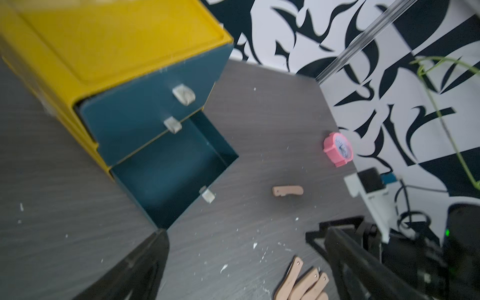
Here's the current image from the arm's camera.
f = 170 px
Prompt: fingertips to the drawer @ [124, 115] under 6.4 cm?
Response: no

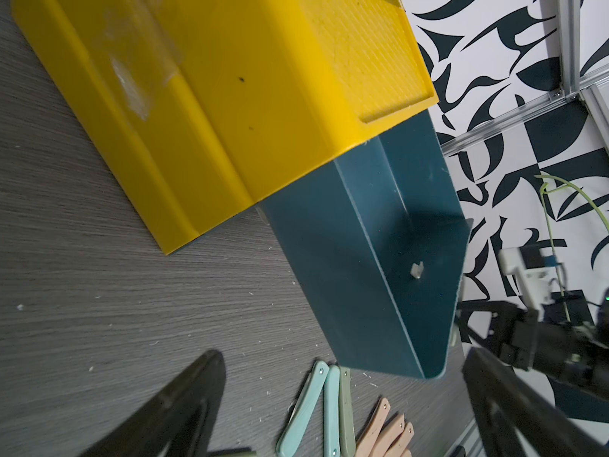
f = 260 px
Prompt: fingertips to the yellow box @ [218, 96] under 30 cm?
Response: yes

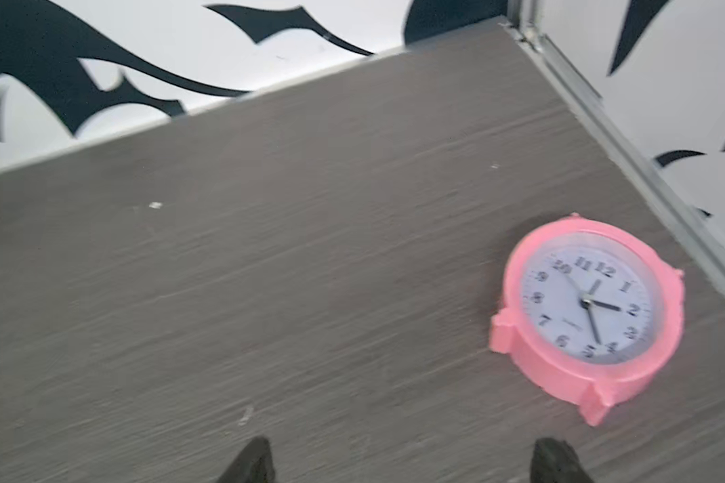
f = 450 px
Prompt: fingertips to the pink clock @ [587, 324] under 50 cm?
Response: yes

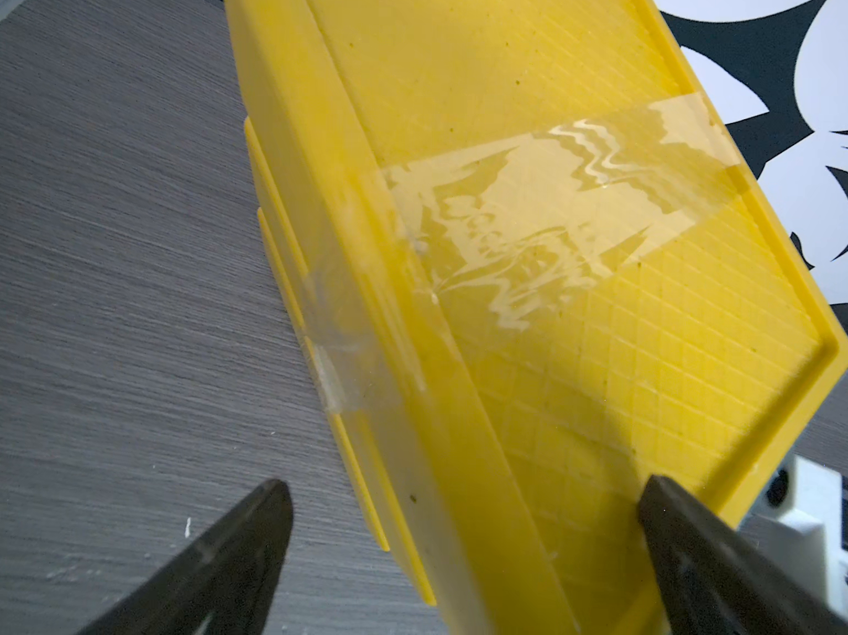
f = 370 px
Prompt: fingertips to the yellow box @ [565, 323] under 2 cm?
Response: no

